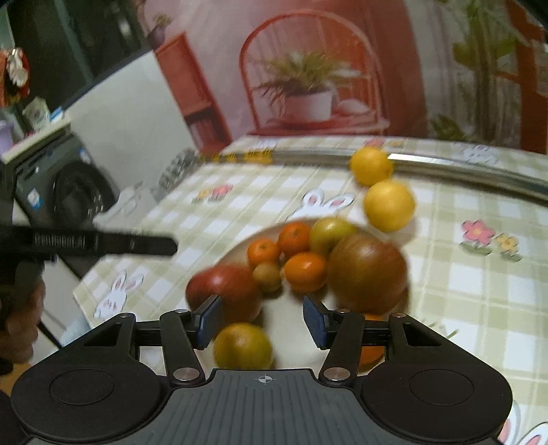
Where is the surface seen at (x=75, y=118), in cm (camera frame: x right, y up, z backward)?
(-110.3, 71.5, -108.8)

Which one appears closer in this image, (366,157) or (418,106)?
(366,157)

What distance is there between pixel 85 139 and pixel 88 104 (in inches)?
8.50

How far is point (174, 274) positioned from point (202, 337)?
9.68 inches

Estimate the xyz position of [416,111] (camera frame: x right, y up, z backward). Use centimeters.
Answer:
(39.0, 32.5, -50.5)

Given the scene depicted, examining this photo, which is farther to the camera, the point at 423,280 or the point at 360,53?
the point at 360,53

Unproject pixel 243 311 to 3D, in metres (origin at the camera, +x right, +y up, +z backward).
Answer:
(-0.015, -0.058, -0.203)

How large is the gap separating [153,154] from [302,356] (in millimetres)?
1412

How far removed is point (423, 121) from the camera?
20.19 inches

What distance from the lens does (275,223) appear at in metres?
0.335

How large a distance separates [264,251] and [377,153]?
19.4 cm

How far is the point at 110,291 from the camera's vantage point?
34.9 centimetres

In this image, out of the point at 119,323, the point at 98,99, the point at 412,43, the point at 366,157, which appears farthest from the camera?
the point at 98,99

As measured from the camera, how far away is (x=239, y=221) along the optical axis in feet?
1.202

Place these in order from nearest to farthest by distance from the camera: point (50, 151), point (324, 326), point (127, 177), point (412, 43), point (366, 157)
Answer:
1. point (324, 326)
2. point (366, 157)
3. point (412, 43)
4. point (50, 151)
5. point (127, 177)

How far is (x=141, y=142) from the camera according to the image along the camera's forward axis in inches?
49.59

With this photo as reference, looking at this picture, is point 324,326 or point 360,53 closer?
point 324,326

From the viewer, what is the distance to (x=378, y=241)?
0.568ft

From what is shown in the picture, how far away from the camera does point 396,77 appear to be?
471 millimetres

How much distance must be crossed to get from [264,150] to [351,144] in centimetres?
16.7

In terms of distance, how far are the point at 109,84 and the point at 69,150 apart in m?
0.434

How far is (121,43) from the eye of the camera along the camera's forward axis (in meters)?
1.097

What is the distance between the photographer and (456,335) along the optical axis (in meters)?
0.150
